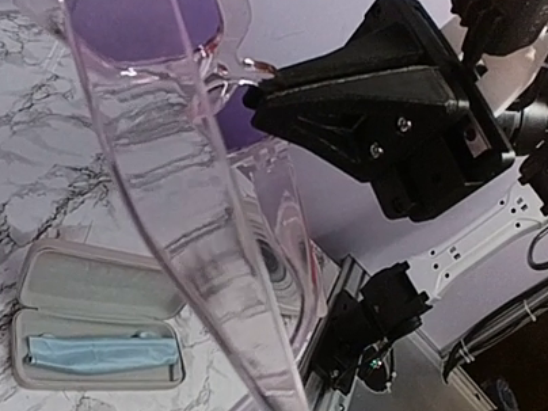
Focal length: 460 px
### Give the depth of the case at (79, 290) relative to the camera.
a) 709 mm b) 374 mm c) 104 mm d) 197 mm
b

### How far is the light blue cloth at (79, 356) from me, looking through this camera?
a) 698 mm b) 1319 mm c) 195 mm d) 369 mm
d

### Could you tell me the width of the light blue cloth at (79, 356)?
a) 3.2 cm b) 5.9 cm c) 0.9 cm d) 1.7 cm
a

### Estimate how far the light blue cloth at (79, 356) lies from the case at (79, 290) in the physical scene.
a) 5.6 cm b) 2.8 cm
a

